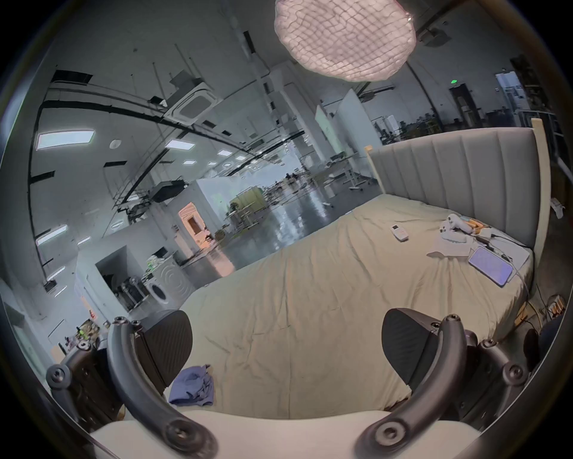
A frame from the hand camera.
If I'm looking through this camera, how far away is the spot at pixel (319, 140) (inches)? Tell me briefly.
In camera coordinates, the spot at pixel (319, 140) has a depth of 218.6 in.
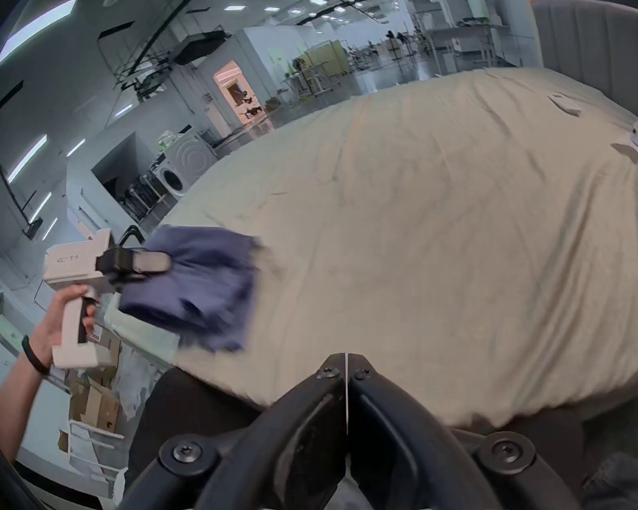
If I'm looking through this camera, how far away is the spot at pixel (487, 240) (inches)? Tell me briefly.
In camera coordinates, the spot at pixel (487, 240) has a depth of 7.9 in.
